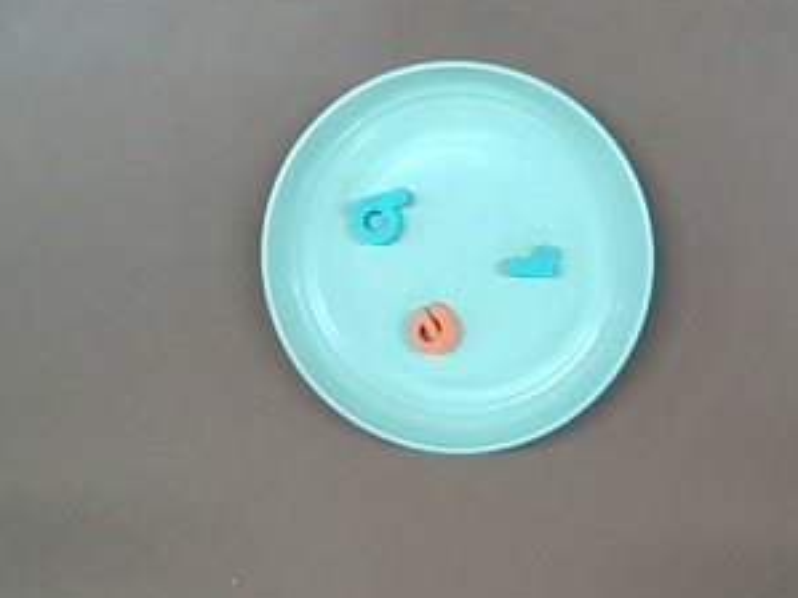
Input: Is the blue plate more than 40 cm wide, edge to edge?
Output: nope
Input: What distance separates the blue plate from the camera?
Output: approx. 53.7 cm
